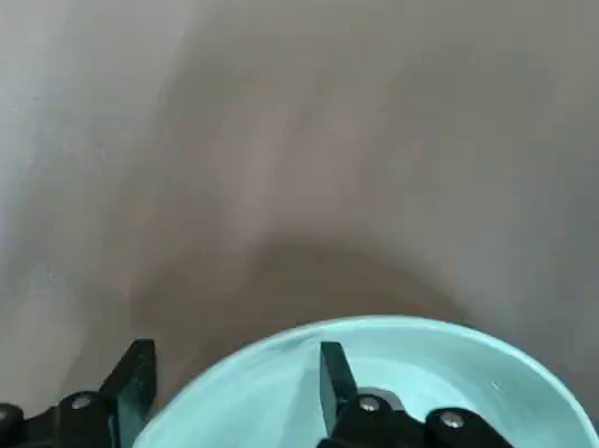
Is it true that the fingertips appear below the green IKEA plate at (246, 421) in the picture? No.
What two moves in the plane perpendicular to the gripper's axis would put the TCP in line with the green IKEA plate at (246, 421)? Move 0.2 cm to the right and 3.0 cm down.
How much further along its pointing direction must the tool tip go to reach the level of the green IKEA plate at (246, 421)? Close to 0.9 cm.
